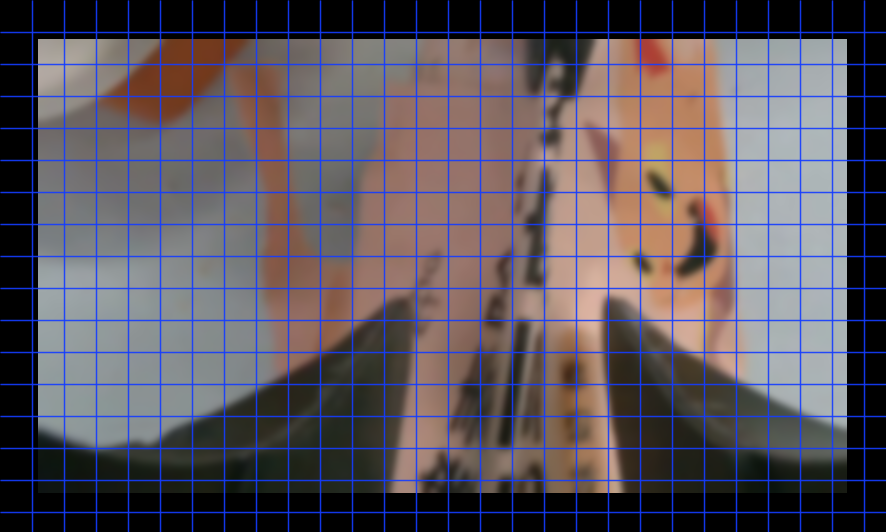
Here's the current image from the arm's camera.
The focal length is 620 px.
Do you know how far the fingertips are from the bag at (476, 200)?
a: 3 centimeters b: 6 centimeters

a

